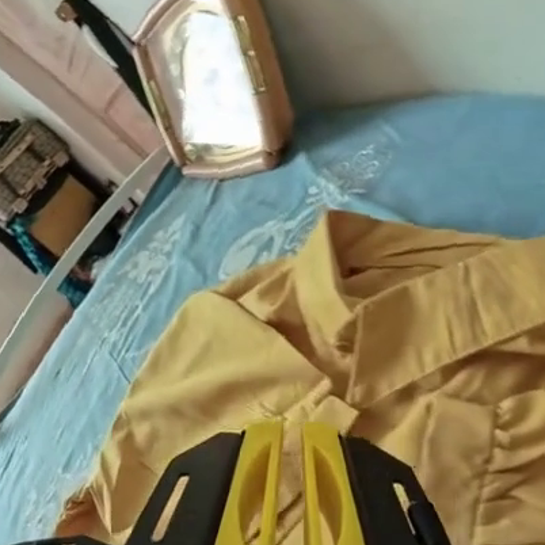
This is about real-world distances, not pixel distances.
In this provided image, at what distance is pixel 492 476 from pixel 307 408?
0.132 metres

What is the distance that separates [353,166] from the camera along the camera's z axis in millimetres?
503

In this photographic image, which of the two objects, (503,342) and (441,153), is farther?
(441,153)

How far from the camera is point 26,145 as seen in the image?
74.90 inches

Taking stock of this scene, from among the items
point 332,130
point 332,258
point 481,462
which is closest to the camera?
point 481,462

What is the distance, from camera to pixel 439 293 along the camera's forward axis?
227 millimetres

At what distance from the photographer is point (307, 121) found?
0.711 metres

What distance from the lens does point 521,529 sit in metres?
0.126

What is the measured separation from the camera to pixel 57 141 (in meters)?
2.011

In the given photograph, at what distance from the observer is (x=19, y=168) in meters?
1.903

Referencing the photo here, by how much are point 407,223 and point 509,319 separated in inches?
6.74

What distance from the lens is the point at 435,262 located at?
0.304 meters

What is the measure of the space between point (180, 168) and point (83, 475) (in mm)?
728

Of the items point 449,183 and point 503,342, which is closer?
point 503,342

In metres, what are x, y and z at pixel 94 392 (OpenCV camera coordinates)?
(-0.286, 0.169, 0.546)

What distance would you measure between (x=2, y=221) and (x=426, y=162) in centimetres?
230.7

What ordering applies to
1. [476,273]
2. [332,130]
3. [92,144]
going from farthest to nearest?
[92,144] → [332,130] → [476,273]

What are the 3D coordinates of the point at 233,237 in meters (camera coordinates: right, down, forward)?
(-0.056, -0.051, 0.573)

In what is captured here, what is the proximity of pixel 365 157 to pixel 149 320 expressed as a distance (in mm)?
383

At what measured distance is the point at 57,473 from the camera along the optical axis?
0.463 metres

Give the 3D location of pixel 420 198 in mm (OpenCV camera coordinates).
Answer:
(144, -82, 379)

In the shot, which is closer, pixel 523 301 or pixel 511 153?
pixel 523 301

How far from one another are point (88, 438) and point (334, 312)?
0.410 meters
